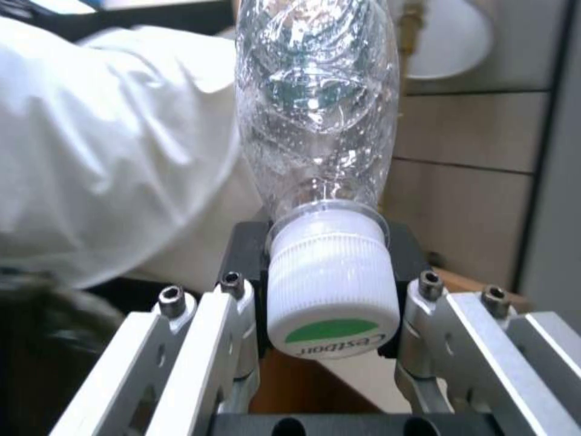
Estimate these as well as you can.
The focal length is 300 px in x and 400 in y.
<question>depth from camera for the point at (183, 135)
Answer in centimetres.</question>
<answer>34.9</answer>
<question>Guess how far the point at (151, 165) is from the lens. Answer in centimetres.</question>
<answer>33.6</answer>
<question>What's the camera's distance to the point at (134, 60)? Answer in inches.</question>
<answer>13.3</answer>
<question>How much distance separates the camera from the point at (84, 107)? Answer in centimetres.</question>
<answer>30.4</answer>
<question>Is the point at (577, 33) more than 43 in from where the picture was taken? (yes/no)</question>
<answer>No</answer>
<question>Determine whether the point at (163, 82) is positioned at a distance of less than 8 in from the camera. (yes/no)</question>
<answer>No</answer>
